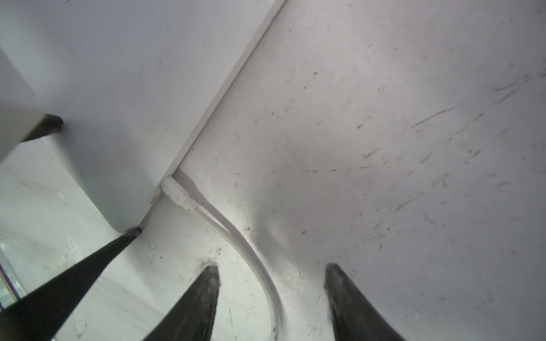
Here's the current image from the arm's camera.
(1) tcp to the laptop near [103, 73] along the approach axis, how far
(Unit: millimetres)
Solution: 84
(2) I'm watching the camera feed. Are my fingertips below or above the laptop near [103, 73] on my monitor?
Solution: Below.
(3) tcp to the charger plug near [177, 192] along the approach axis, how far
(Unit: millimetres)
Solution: 49
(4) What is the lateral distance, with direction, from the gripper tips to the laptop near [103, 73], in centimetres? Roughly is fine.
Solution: left by 12
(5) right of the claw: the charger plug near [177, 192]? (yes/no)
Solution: No.
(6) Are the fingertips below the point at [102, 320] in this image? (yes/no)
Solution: No.
